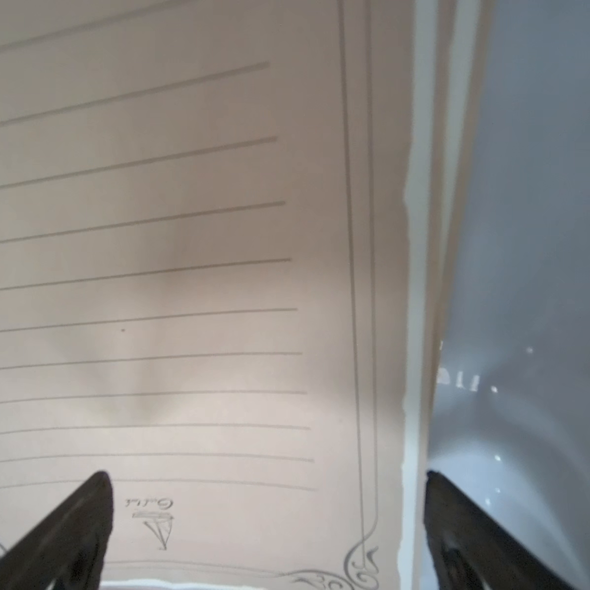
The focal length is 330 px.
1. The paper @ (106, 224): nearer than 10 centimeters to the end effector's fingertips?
yes
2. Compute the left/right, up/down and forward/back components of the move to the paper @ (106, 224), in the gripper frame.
left by 3.8 centimeters, up by 6.7 centimeters, forward by 1.3 centimeters
